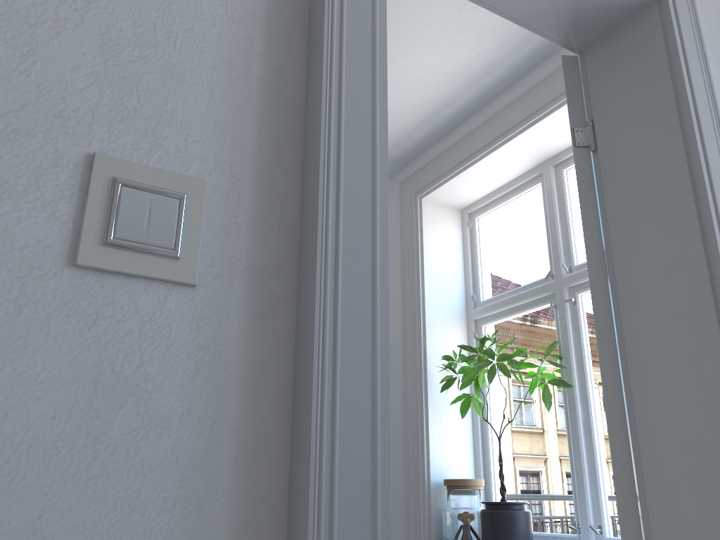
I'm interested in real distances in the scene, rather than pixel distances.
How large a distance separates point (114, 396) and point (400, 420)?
2923 mm

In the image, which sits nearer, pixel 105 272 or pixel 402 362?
pixel 105 272

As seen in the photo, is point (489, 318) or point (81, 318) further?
point (489, 318)

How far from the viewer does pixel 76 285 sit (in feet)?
2.03

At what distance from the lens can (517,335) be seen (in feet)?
10.7

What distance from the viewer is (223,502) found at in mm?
631

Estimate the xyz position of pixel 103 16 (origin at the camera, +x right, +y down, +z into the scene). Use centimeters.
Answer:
(-30, -30, 72)

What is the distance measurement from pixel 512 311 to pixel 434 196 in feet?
2.67

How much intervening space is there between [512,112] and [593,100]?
157 centimetres

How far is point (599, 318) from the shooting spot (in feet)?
4.47

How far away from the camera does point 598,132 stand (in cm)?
149

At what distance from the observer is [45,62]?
2.19ft

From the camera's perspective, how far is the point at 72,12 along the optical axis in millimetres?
701

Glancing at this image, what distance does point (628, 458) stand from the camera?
1265mm

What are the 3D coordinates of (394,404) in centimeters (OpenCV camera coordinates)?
(19, 72, 349)

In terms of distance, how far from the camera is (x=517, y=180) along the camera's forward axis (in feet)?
11.1

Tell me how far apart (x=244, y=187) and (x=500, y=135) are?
2.55m

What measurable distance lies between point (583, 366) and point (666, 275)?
1.67 metres

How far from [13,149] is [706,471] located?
119 cm

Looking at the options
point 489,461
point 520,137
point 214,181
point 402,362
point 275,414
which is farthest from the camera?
point 402,362

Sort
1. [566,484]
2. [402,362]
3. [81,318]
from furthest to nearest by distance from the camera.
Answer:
1. [402,362]
2. [566,484]
3. [81,318]

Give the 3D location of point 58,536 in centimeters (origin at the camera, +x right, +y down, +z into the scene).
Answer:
(-27, 23, 55)

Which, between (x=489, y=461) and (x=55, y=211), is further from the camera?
(x=489, y=461)
